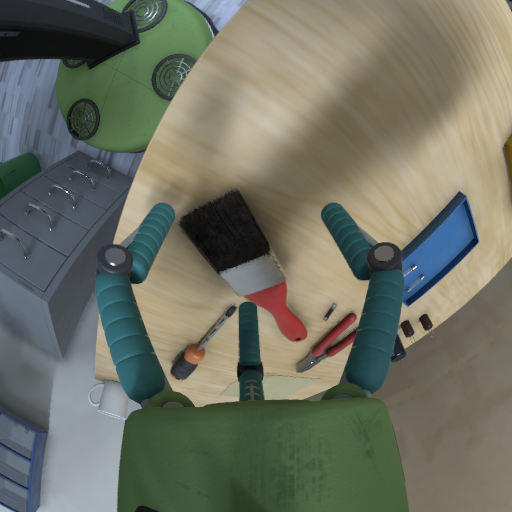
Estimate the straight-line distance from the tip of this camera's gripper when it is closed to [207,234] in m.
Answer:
0.052

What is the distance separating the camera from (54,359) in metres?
0.522

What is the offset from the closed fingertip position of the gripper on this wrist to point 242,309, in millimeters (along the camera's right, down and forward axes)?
(-5, 39, 27)

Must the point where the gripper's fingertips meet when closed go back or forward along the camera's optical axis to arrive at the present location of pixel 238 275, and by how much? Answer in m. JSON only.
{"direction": "forward", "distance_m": 0.063}

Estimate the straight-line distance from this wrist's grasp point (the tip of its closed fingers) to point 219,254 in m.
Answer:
0.055

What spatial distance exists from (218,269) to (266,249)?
0.045 m

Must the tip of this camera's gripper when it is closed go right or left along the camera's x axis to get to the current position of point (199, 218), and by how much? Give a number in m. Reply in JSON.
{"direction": "left", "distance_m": 0.038}

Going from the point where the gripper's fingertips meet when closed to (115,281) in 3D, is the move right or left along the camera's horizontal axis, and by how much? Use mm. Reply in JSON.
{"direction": "left", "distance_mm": 41}

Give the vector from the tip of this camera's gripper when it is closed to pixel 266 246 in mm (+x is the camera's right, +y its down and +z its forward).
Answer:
(13, -6, 48)

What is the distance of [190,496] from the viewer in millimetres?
20

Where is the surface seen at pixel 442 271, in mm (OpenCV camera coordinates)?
(252, 21, 230)

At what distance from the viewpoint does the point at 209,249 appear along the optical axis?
175 mm

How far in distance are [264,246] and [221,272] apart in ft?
0.149

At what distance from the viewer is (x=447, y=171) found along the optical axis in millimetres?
148

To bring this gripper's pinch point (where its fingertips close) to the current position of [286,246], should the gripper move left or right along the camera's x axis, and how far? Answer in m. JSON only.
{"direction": "right", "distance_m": 0.031}

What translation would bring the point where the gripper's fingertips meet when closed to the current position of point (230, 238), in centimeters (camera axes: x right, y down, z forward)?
(-1.5, -1.2, 4.0)

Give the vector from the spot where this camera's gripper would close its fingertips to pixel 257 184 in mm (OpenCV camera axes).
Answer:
(6, -51, 29)

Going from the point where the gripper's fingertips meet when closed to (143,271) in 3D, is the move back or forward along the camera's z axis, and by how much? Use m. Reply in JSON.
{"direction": "back", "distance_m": 0.054}

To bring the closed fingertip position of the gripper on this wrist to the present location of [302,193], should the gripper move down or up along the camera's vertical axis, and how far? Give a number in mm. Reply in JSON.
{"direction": "up", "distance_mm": 46}

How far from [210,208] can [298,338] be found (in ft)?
0.694
